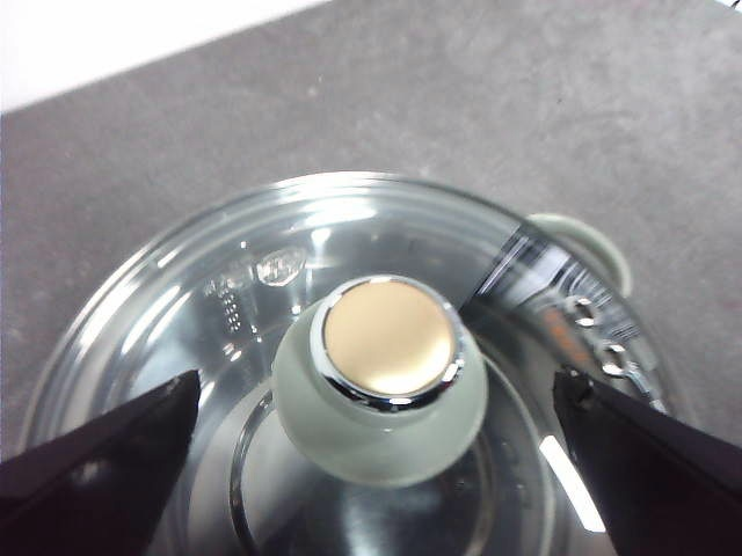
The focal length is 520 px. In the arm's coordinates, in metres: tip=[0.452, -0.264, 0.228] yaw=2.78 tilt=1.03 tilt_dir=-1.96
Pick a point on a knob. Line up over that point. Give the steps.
Knob: pixel (385, 388)
Going straight down, the gripper lands at: (375, 424)
Gap right in the picture ≈ 0.002 m
Gap up in the picture ≈ 0.008 m
Picture right, in the arm's axes = (cos(yaw), sin(yaw)) = (cos(2.78), sin(2.78)) = (-0.935, 0.354)
Picture up, in the arm's axes = (-sin(yaw), cos(yaw)) = (-0.354, -0.935)
Move = gap right × picture right + gap up × picture up = 0.002 × (-0.935, 0.354) + 0.008 × (-0.354, -0.935) = (-0.005, -0.007) m
Target = tip + move = (0.452, -0.264) + (-0.005, -0.007) = (0.447, -0.271) m
Length of the move = √((-0.005)² + (-0.007)²) = 0.009 m
Lined up already (within 0.02 m)? 0.009 < 0.02, so yes
